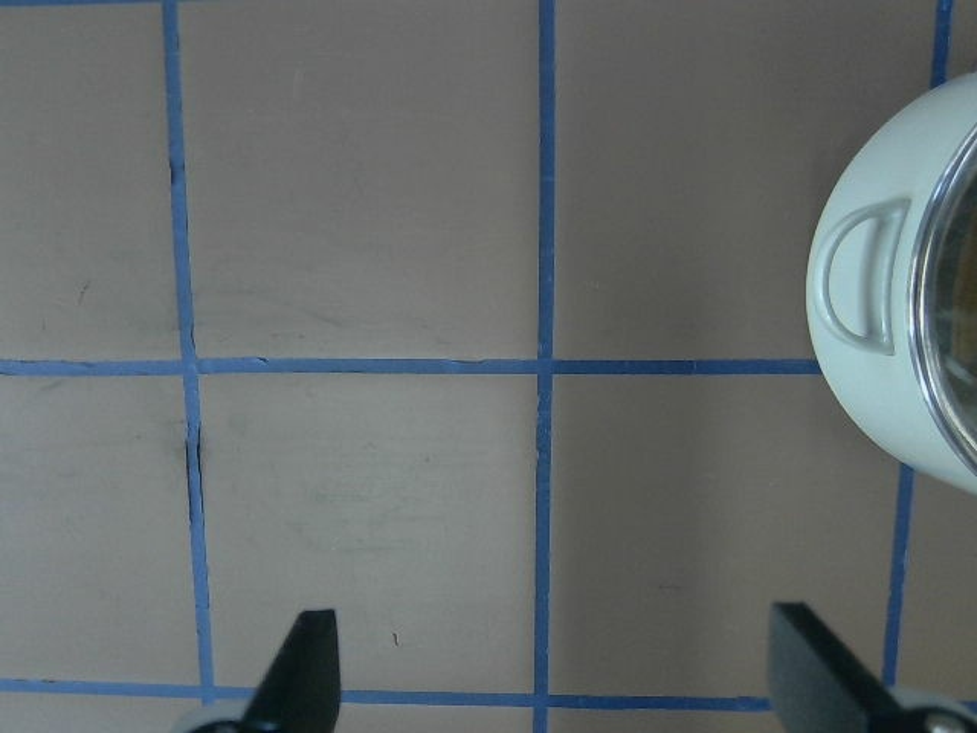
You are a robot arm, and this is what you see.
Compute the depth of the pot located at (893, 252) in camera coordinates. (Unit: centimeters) 32.8 cm.
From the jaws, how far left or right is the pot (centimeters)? 17.4 cm right.
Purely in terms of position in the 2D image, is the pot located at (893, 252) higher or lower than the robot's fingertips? Higher.
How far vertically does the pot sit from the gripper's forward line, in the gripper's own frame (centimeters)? 9.3 cm up.
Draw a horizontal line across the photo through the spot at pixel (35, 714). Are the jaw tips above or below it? Above.
